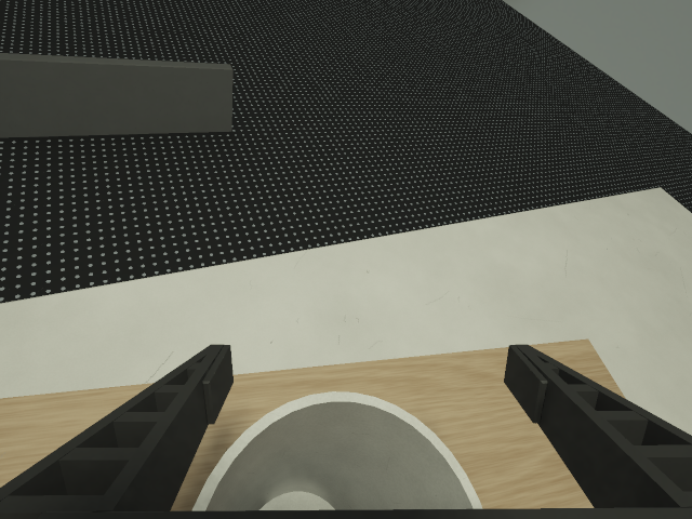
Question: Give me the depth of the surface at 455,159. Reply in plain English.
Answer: From the viewpoint of this photo, the surface at 455,159 is 2.14m away.

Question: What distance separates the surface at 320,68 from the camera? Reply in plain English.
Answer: The depth at the surface at 320,68 is 2.42m.

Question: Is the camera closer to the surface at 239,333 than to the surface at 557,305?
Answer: Yes.

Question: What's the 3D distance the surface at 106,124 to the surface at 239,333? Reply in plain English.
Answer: Measured in 3D, the distance from the surface at 106,124 to the surface at 239,333 is 1.70m.

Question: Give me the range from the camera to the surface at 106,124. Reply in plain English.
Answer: The camera's distance to the surface at 106,124 comes out to 1.53m.

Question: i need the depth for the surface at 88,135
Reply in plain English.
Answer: Measured from the camera, the surface at 88,135 is 1.54m away.

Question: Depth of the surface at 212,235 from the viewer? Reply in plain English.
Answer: From the lens, the surface at 212,235 is about 1.38m away.

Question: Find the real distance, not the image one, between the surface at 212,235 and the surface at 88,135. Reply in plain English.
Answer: The distance of the surface at 212,235 from the surface at 88,135 is about 0.72m.

